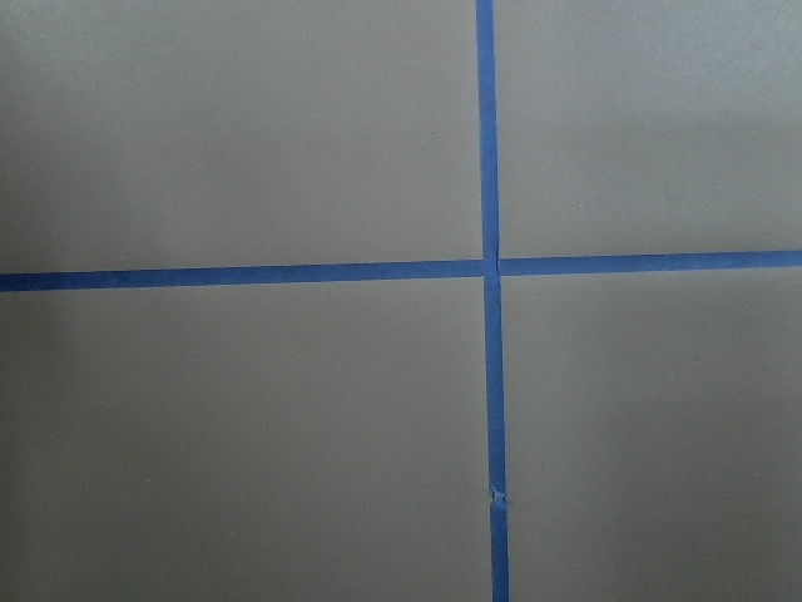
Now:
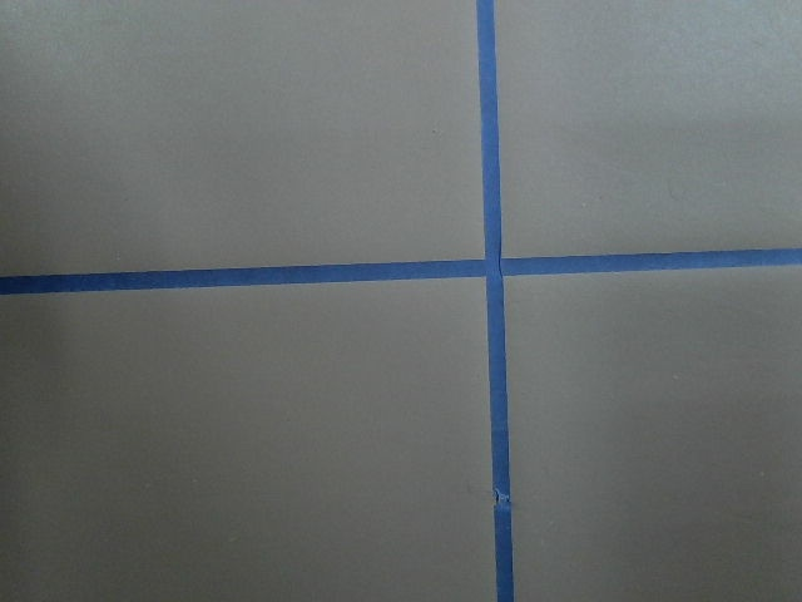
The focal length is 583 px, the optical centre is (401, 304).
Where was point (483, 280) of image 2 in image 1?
[480, 280]
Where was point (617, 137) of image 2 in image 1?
[614, 139]
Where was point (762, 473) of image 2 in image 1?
[757, 473]
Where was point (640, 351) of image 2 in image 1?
[637, 352]
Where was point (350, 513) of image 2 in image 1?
[347, 510]
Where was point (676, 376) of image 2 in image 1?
[671, 377]
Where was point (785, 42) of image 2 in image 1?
[782, 45]
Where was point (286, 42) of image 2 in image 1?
[287, 43]
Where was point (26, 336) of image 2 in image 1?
[29, 333]
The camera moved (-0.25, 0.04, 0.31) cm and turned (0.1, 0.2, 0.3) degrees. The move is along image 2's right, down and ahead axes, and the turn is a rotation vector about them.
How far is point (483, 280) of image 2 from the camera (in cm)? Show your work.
Match in image 1: (480, 280)
Lens distortion: small
Without the rotation = (480, 280) rotated by (-0.1, -0.2, -0.3) degrees = (478, 281)
Parallax in x = 478 - 483 = -5 px, too small to triangulate
Depth by eye ≈ 33.8 cm
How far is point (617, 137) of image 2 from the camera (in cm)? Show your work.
Match in image 1: (614, 139)
Lens distortion: small
Without the rotation = (614, 139) rotated by (-0.1, -0.2, -0.3) degrees = (611, 139)
Parallax in x = 611 - 617 = -6 px, too small to triangulate
Depth by eye ≈ 33.8 cm
